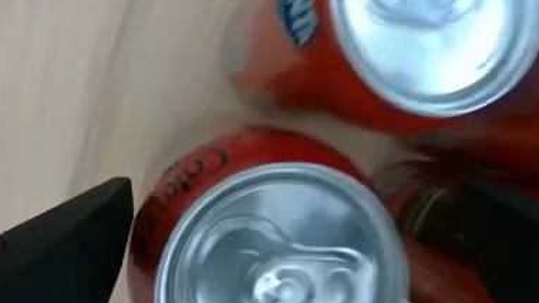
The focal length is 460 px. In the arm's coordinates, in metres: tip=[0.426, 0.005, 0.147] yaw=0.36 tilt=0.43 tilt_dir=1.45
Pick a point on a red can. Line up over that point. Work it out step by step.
Red can: pixel (273, 261)
Spot straight below the gripper: (300, 192)
Gap right in the picture ≈ -0.011 m
Gap up in the picture ≈ -0.011 m
Picture right, in the arm's axes = (cos(yaw), sin(yaw)) = (cos(0.36), sin(0.36)) = (0.936, 0.352)
Picture up, in the arm's axes = (-sin(yaw), cos(yaw)) = (-0.352, 0.936)
Move = gap right × picture right + gap up × picture up = -0.011 × (0.936, 0.352) + (-0.011) × (-0.352, 0.936) = (-0.006, -0.014) m
New position = tip + move = (0.426, 0.005) + (-0.006, -0.014) = (0.420, -0.009) m
Distance to move = √((-0.006)² + (-0.014)²) = 0.015 m
Lined up before moving (within 0.02 m)? 0.015 < 0.02, so yes
